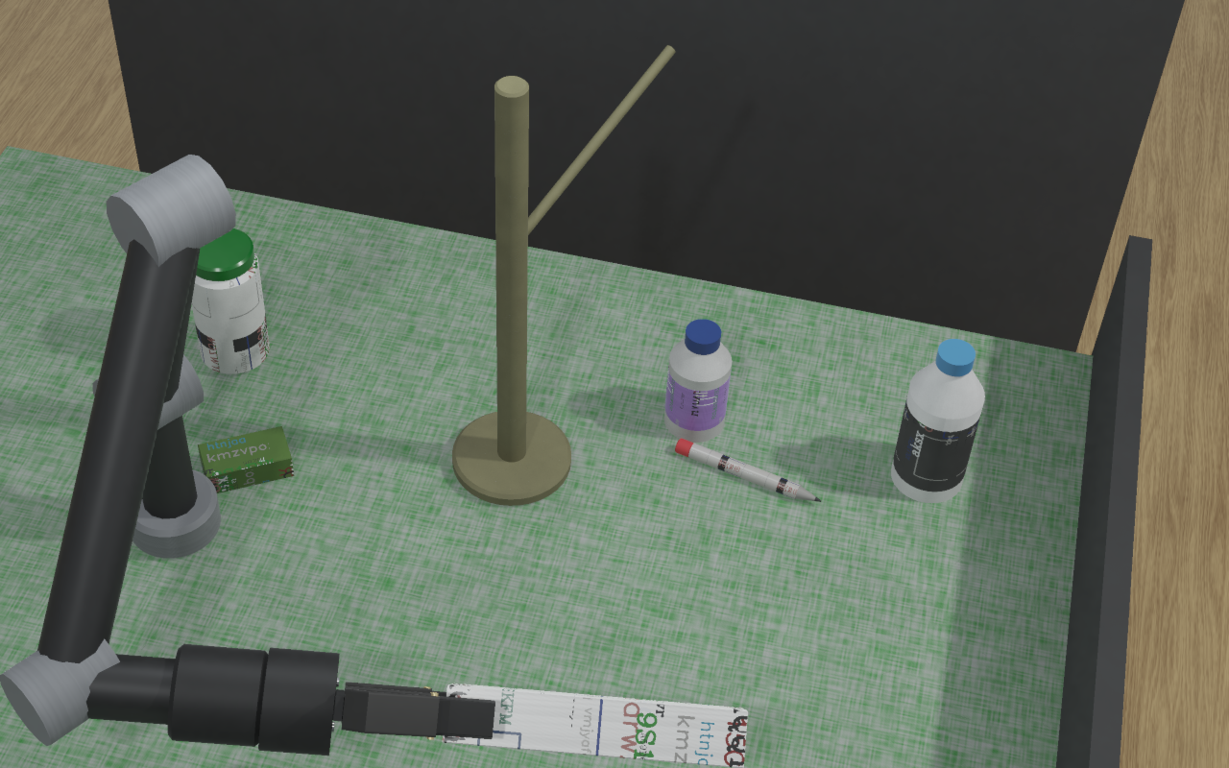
Ranking pixel [499, 720] and the box at [247, 459] by depth, the farther comes out as the box at [247, 459].
The vector from pixel [670, 152] to pixel [758, 710] has a length of 76 cm.
From the camera's viewpoint, the closer of the jar at [229, 305] and pixel [741, 109] is the jar at [229, 305].
The estimated depth of the bottle at [698, 383] from the camera is 158 cm.
